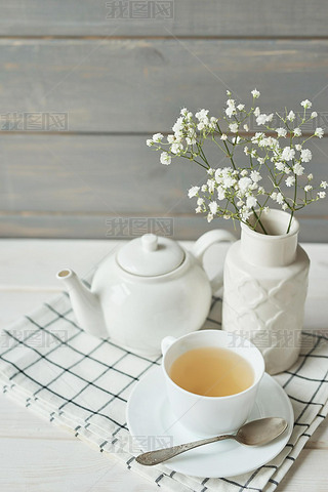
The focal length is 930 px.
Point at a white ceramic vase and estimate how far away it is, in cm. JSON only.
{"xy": [268, 290], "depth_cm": 98.0}
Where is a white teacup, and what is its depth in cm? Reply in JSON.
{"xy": [211, 406], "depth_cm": 89.3}
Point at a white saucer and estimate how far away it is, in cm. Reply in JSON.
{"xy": [212, 455], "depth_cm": 91.0}
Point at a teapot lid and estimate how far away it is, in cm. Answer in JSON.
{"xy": [151, 255], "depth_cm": 102.6}
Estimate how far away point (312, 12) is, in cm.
114.7
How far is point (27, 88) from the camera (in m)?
1.23
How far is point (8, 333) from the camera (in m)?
1.09
